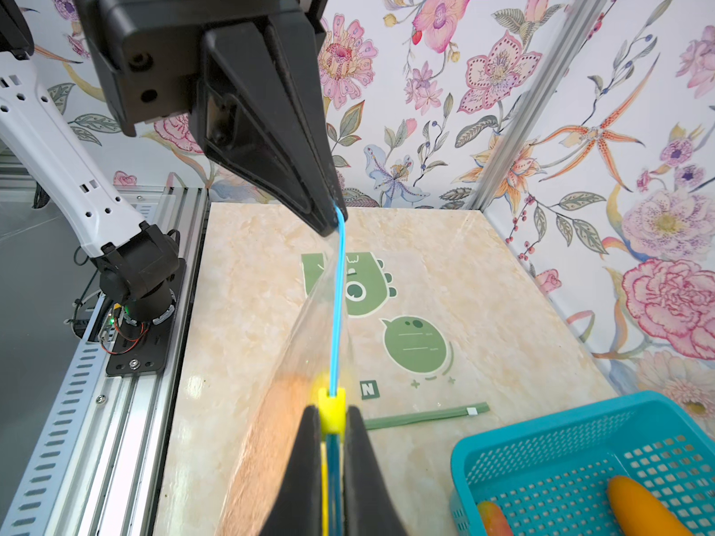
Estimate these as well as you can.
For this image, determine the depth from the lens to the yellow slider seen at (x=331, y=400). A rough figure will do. 0.09 m
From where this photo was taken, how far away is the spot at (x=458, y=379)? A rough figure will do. 0.50 m
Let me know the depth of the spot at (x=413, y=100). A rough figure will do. 0.65 m
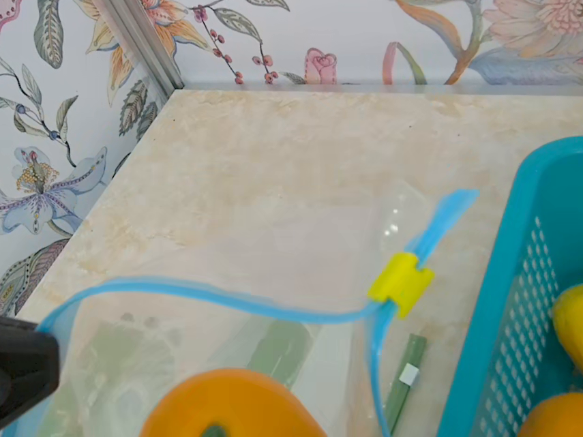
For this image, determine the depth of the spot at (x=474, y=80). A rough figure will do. 0.54 m
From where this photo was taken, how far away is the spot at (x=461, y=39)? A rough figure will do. 0.51 m
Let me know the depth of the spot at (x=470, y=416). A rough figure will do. 0.25 m
